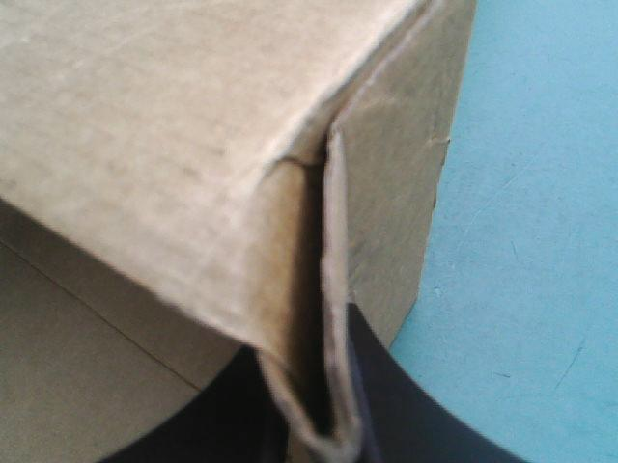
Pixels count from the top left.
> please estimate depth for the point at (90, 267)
The point at (90, 267) sits about 283 mm away.
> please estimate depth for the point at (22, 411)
The point at (22, 411) sits about 252 mm away.
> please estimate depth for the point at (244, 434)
The point at (244, 434) sits about 65 mm away.
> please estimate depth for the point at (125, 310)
The point at (125, 310) sits about 268 mm away.
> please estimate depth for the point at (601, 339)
The point at (601, 339) sits about 229 mm away.
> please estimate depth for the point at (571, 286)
The point at (571, 286) sits about 243 mm away.
